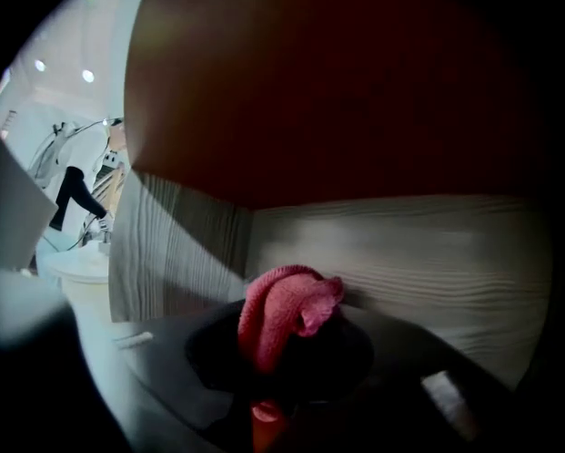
Under 0.048 meters from the camera, point (305,193)? Yes or no?
No.
Under 0.04 meters from the camera, point (368,295)? Yes or no?
No.
Under 0.071 meters from the camera, point (223,229)? Yes or no?
No.
Under 0.12 meters from the camera, point (378,212)? Yes or no?
Yes.
